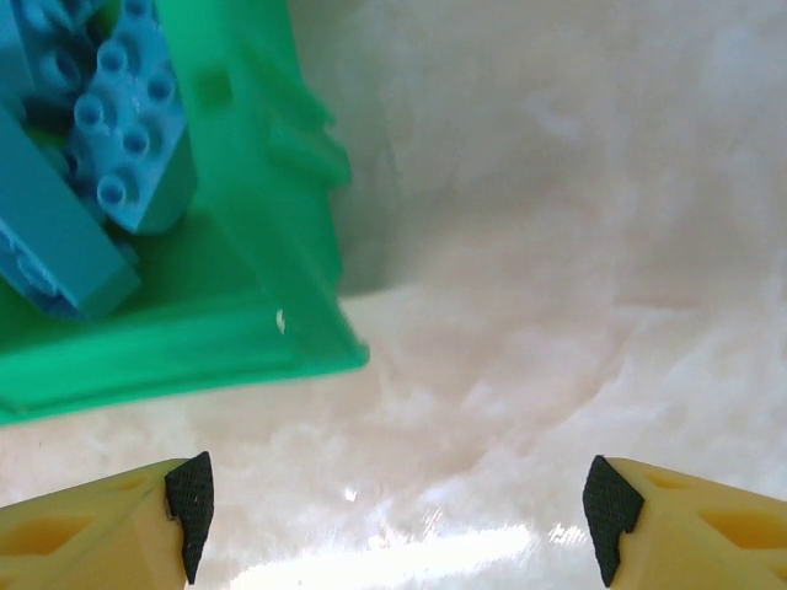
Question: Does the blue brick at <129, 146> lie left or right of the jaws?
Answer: Left.

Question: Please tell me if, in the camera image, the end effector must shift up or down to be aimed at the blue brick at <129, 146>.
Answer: Up.

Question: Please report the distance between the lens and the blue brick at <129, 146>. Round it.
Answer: 5 in.

